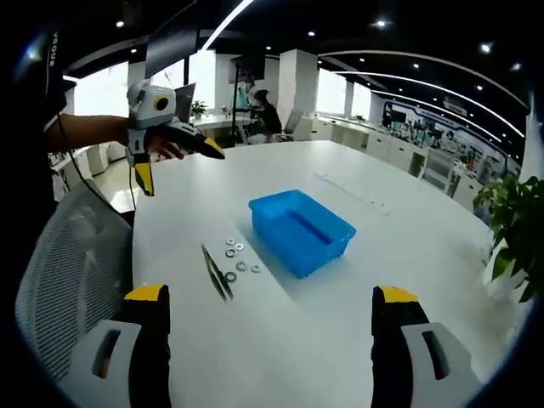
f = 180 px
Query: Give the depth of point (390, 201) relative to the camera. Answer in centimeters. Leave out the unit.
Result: 48.9
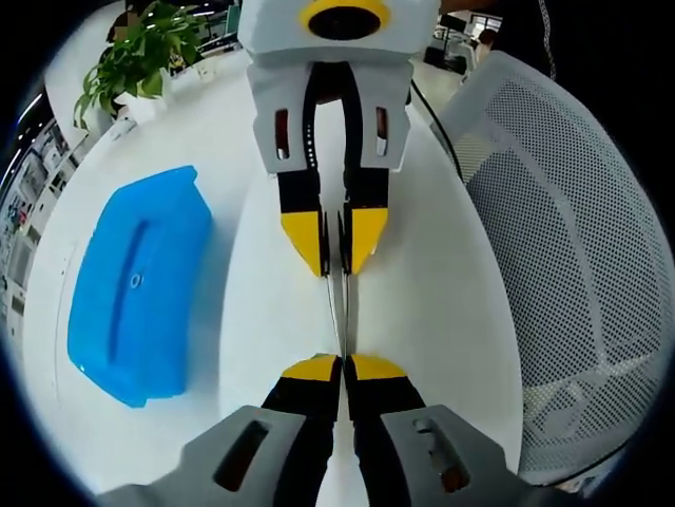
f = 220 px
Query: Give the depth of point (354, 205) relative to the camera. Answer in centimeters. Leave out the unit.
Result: 12.1
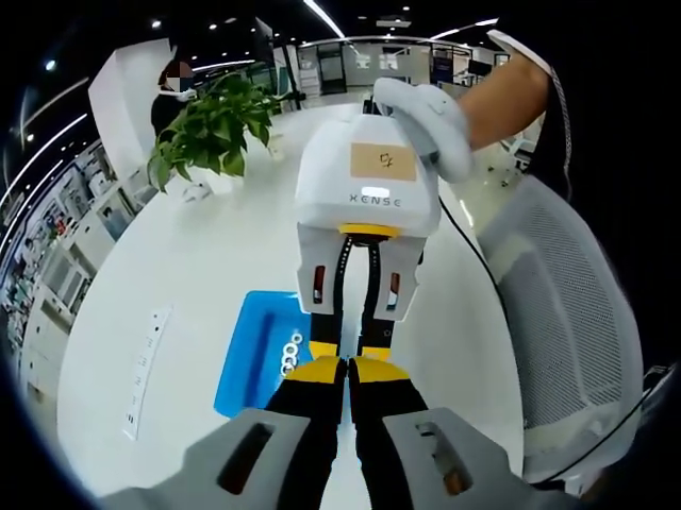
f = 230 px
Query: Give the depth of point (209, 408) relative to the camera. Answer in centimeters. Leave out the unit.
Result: 21.2
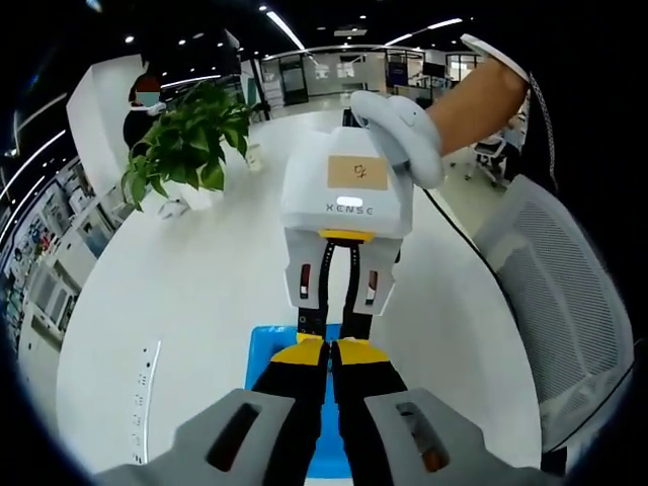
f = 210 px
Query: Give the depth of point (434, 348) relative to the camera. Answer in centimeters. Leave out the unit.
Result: 22.4
